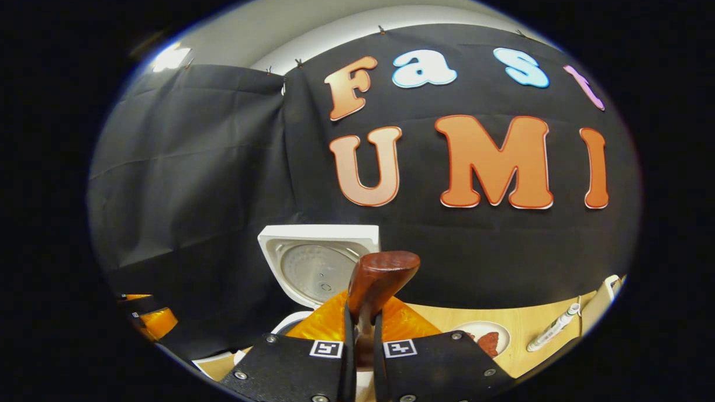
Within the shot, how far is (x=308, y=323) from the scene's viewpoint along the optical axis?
0.271ft

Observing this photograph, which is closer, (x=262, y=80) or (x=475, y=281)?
(x=475, y=281)

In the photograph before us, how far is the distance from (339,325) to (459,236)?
1.803 feet

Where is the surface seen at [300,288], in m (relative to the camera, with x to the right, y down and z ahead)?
(-0.129, 0.220, 0.363)

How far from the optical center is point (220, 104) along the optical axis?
0.64 m

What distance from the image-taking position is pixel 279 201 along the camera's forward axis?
0.89 metres

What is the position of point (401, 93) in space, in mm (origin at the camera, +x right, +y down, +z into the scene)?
(151, -431, 544)

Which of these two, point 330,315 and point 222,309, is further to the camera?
point 222,309

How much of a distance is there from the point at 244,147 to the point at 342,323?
0.93 metres

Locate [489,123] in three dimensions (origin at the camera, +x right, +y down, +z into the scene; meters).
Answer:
(0.379, -0.260, 0.401)

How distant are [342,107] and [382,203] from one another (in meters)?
0.49

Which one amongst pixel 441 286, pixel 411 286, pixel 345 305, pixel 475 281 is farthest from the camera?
pixel 411 286

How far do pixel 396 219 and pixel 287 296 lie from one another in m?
0.72

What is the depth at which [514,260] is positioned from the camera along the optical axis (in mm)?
408

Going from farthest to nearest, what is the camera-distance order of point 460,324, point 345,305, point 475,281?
point 475,281, point 460,324, point 345,305

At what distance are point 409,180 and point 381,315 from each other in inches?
21.55

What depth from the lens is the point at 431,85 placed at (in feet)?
1.56

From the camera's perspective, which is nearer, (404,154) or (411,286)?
(404,154)

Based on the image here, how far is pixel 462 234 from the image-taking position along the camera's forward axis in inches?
20.13

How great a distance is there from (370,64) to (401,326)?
0.89 m

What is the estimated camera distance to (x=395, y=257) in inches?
3.15

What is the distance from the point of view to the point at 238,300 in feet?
1.97

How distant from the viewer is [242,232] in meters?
0.70
